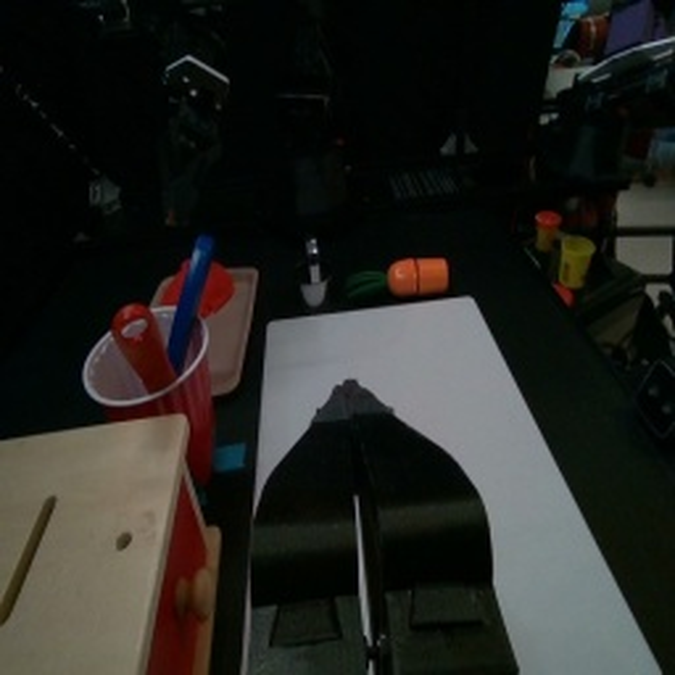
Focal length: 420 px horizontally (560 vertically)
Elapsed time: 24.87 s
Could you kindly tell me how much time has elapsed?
The elapsed time is 24.87 seconds.
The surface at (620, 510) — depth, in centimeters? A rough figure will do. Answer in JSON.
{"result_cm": 32}
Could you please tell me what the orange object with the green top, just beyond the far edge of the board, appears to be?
It appears to be a toy carrot.
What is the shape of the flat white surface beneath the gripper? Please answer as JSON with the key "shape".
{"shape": "rectangle"}
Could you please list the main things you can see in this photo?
I can see a black gripper, a white board, a wooden box, a cup holding red and blue items, a tray, a toy carrot and some small red and yellow containers.
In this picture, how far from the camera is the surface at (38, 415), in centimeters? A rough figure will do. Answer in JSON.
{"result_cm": 44}
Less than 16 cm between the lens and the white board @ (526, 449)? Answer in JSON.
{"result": false}
